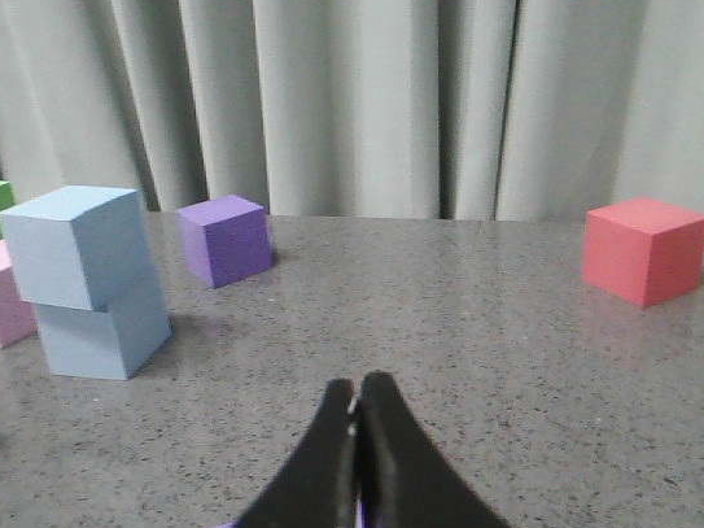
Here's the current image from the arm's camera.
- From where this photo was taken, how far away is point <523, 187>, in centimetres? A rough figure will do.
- About 65 cm from the camera.
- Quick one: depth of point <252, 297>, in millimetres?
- 539 mm.
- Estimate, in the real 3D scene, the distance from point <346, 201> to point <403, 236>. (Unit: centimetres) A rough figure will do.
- roughly 13 cm
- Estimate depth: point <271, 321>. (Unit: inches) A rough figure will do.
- Roughly 20 in.
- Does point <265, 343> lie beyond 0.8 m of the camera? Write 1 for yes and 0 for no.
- 0
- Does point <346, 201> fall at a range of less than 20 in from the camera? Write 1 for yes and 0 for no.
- 0
